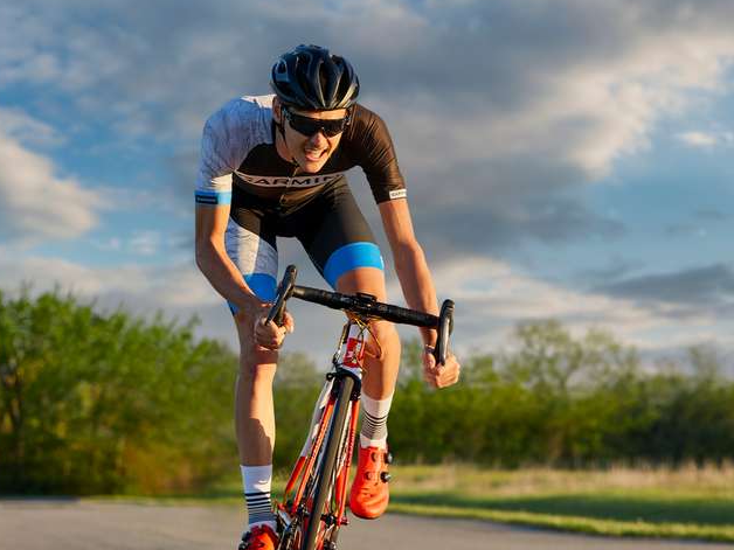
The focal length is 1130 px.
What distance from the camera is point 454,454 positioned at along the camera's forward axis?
7988 centimetres

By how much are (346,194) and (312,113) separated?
96 cm

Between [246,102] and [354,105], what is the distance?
56 centimetres

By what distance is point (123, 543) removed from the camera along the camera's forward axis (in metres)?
14.0

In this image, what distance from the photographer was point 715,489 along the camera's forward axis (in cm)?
3171

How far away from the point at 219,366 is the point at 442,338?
56.1 metres

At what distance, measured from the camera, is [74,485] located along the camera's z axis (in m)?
54.8

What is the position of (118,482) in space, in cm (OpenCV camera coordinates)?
(-1217, 1017, 5496)

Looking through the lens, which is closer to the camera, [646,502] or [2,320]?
[646,502]

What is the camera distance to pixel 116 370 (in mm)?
55311

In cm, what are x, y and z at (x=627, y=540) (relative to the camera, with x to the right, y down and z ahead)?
(390, 400, 1776)

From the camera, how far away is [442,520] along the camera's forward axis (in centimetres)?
2377

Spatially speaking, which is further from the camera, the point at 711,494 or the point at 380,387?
the point at 711,494

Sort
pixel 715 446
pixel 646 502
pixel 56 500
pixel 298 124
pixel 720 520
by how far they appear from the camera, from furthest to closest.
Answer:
pixel 715 446, pixel 56 500, pixel 646 502, pixel 720 520, pixel 298 124

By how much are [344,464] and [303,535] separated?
1.45 ft

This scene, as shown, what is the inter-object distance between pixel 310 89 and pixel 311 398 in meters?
70.1

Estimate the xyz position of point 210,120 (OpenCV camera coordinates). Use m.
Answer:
(-0.79, -0.78, 5.63)

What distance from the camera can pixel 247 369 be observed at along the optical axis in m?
5.79

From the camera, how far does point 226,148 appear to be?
5554mm

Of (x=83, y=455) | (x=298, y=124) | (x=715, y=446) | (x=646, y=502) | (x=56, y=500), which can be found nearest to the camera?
(x=298, y=124)

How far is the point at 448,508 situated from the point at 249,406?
75.4 feet

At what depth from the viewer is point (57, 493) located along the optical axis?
55.2 m

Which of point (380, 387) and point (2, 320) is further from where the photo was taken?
point (2, 320)
